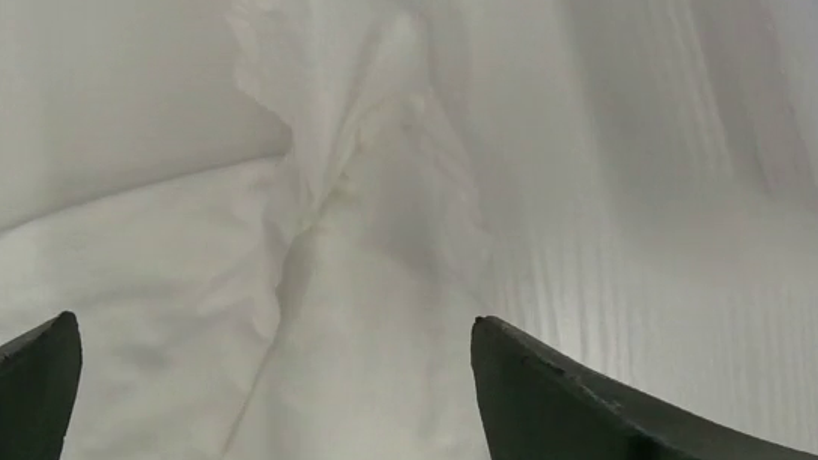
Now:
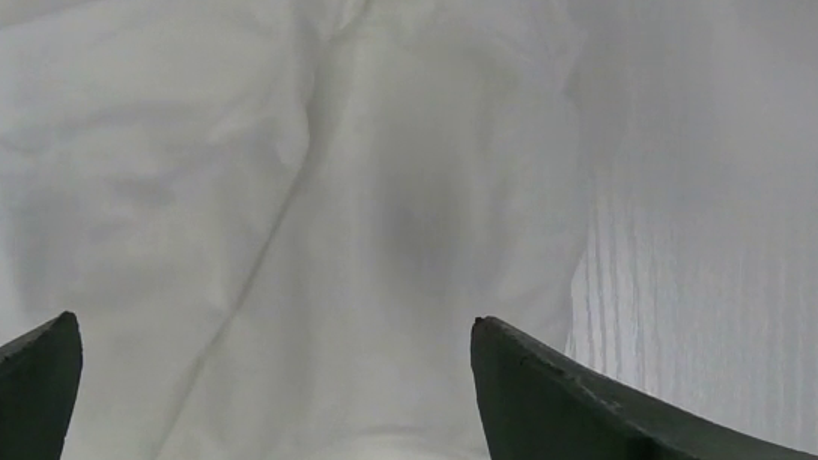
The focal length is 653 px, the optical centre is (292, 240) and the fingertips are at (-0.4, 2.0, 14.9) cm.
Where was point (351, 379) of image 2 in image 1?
out of view
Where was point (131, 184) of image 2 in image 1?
[135, 351]
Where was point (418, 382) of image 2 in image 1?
out of view
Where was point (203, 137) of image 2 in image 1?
[194, 310]
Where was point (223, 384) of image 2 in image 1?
out of view
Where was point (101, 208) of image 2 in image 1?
[111, 372]
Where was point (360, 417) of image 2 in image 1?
out of view
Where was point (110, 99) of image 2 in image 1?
[117, 280]
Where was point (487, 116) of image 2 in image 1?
[423, 298]
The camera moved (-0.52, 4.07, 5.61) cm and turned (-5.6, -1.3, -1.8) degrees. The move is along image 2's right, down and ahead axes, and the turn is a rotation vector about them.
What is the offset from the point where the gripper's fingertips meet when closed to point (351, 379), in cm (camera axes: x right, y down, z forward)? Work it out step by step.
In image 1: out of view, so can't triangulate
Depth ≈ 23.5 cm
Right of the camera = (x - centre x) * depth / focal length = (351 - 292) * 23.5 / 653 = 2.1 cm
Down from the camera = (y - centre y) * depth / focal length = (379 - 240) * 23.5 / 653 = 5.0 cm
Offset = (right, down, depth) - fingertips = (2.1, 5.0, 23.5) - (-0.4, 2.0, 14.9) = (2.5, 3.0, 8.6) cm
Between the fingers? no
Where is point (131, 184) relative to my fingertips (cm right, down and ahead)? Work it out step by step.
In image 1: (135, 351)
Lens distortion: small
Without the rotation = (135, 351) rotated by (5.6, 1.3, 1.8) degrees = (150, 281)
Shift in y = 281 - 184 = 97 px
Pixels from centre = 281 - 240 = 41 px
Depth = (focal length * move down - pixels from centre * move ahead) / shift = (653 * 4.07 - 41 * 5.61) / 97 = (2657.71 - 230.01) / 97 = 2427.7 / 97 = 25.0 cm
Right of the camera = (x - centre x) * depth / focal length = (131 - 292) * 25.0 / 653 = -6.2 cm
Down from the camera = (y - centre y) * depth / focal length = (184 - 240) * 25.0 / 653 = -2.1 cm
Offset = (right, down, depth) - fingertips = (-6.2, -2.1, 25.0) - (-0.4, 2.0, 14.9) = (-5.8, -4.1, 10.1) cm
Between the fingers? no
